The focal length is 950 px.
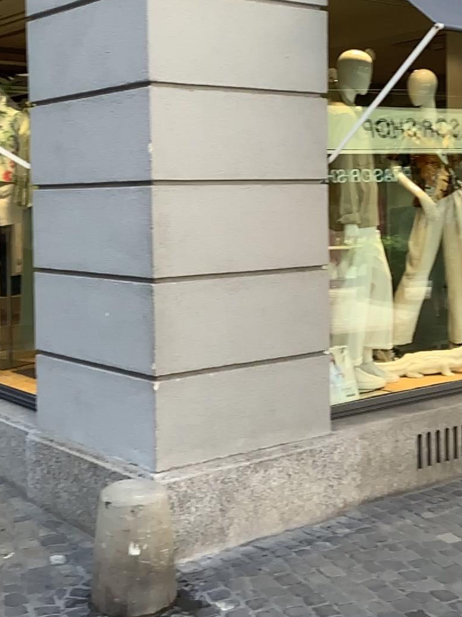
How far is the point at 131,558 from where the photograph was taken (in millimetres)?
3598

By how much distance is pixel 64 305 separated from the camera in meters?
4.47

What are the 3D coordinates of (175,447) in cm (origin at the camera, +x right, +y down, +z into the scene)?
(-23, 58, 406)

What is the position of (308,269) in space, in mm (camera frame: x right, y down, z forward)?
(361, -181, 4410)

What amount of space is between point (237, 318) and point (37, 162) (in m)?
1.29

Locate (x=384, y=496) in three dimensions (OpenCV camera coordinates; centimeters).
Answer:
(76, 92, 479)

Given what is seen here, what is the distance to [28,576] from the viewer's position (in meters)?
3.91

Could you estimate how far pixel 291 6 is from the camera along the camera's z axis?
421 centimetres

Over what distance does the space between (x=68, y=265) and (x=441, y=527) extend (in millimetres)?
2080

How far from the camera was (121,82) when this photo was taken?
389cm

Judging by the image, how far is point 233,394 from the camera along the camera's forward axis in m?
4.22

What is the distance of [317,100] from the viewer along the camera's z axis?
14.3 ft

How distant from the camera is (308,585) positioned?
381 cm

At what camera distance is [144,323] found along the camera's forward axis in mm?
3959
